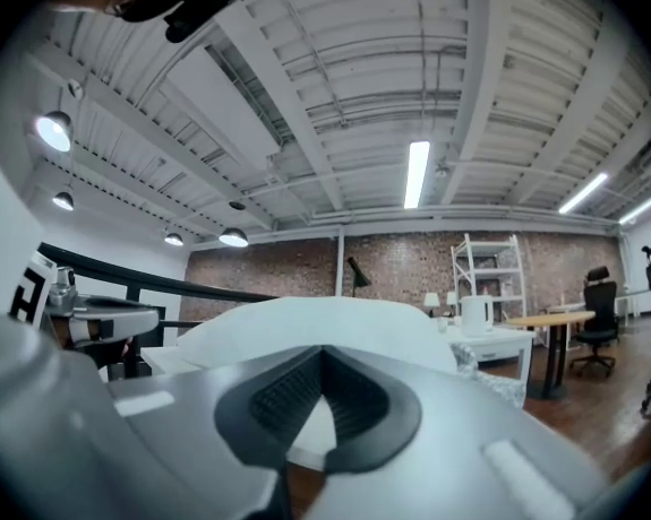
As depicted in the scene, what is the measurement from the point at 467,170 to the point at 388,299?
251.5 cm

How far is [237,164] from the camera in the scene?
2435 millimetres

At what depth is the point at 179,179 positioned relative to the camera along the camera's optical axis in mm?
2619

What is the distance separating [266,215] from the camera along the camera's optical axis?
394.7 cm

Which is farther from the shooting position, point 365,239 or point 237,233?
point 365,239

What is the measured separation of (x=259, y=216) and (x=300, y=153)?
6.401 feet

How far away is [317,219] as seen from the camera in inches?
136.14

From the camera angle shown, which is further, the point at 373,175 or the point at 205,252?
the point at 205,252

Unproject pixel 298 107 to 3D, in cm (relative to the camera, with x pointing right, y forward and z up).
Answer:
(-28.7, 147.7, 164.5)

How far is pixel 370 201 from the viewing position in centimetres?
327.7

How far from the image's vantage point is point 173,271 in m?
4.647

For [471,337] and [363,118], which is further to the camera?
[363,118]

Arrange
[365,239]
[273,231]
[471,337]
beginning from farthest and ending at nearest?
[273,231] > [365,239] > [471,337]

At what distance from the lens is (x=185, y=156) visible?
1938 millimetres

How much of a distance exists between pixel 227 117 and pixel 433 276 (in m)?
3.728

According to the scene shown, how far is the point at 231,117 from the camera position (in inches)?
52.63

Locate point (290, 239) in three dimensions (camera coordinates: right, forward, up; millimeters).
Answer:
(-834, 4001, 503)

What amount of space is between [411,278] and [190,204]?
17.309 ft

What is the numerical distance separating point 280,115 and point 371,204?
2310 mm

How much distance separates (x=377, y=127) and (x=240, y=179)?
243.9 centimetres

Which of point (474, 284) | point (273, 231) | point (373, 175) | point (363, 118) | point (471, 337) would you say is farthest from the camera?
point (273, 231)

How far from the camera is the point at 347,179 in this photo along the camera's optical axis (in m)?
2.737

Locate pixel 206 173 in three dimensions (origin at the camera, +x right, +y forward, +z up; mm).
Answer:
(-1987, 2349, 1465)
